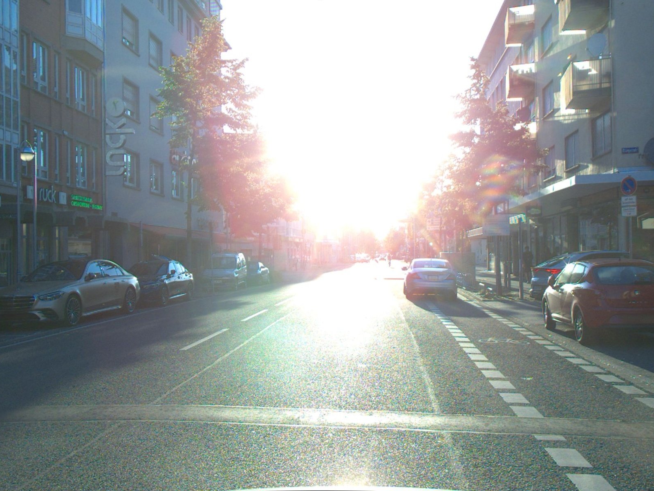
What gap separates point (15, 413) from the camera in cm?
708

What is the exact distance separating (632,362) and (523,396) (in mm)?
3639

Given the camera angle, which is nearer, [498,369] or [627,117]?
[498,369]

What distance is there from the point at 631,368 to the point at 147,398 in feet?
23.1

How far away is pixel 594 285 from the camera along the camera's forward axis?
38.4ft

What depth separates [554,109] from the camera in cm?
3201

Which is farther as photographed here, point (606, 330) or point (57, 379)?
point (606, 330)

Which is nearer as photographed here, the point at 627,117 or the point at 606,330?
the point at 606,330

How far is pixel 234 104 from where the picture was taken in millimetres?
28369

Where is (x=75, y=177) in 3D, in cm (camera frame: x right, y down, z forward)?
(-948, -242, 2468)

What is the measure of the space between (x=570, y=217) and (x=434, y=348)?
20.3 metres

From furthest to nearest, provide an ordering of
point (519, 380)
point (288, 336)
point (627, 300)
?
point (288, 336)
point (627, 300)
point (519, 380)

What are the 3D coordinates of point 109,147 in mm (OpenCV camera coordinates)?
(-9012, -3889, 27247)

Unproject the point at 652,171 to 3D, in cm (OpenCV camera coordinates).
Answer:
(1131, -244, 2306)

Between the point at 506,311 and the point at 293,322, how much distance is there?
7.88 m

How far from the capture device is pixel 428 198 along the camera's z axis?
4604 centimetres

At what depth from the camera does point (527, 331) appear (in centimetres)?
1517

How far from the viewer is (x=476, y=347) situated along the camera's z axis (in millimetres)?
12064

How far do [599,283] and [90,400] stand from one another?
8669mm

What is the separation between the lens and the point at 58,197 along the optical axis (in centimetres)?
2349

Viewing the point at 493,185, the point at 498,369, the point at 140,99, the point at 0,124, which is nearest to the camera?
the point at 498,369

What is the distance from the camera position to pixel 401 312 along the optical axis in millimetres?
19578

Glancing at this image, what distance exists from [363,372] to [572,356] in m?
4.12
